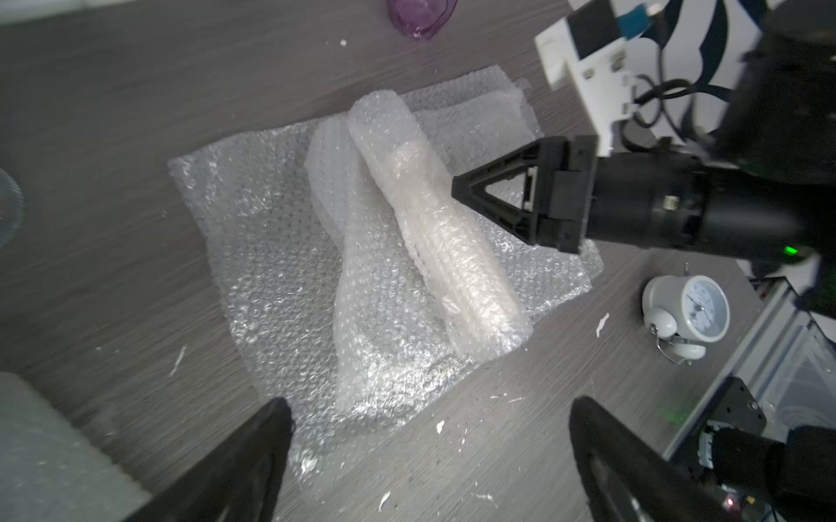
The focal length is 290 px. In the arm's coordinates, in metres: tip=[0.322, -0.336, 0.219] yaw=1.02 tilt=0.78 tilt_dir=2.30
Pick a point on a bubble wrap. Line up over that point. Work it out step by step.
Bubble wrap: at (274, 256)
Spot straight below the gripper: (369, 364)
Gap right in the picture ≈ -0.094 m
Gap up in the picture ≈ 0.094 m
Picture right, in the arm's axes = (cos(yaw), sin(yaw)) = (cos(1.02), sin(1.02)) = (0.523, 0.852)
Picture up, in the arm's axes = (-sin(yaw), cos(yaw)) = (-0.852, 0.523)
Move = gap right * picture right + gap up * picture up = -0.094 * (0.523, 0.852) + 0.094 * (-0.852, 0.523) = (-0.129, -0.031) m
Target = tip + move = (0.322, -0.336) + (-0.129, -0.031) = (0.193, -0.367) m
Length of the move = sqrt((-0.129)^2 + (-0.031)^2) = 0.133 m
Lined up to begin with (within 0.02 m)? 0.133 >= 0.02, so no
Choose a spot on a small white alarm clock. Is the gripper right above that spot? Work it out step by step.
Small white alarm clock: at (683, 303)
Spot straight below the gripper: (369, 364)
Gap right in the picture ≈ 0.361 m
Gap up in the picture ≈ 0.060 m
Picture right, in the arm's axes = (cos(yaw), sin(yaw)) = (cos(1.02), sin(1.02)) = (0.523, 0.852)
Picture up, in the arm's axes = (-sin(yaw), cos(yaw)) = (-0.852, 0.523)
Move = gap right * picture right + gap up * picture up = 0.361 * (0.523, 0.852) + 0.060 * (-0.852, 0.523) = (0.138, 0.339) m
Target = tip + move = (0.322, -0.336) + (0.138, 0.339) = (0.460, 0.003) m
Length of the move = sqrt(0.138^2 + 0.339^2) = 0.366 m
Lined up (within 0.02 m)? 0.366 >= 0.02, so no
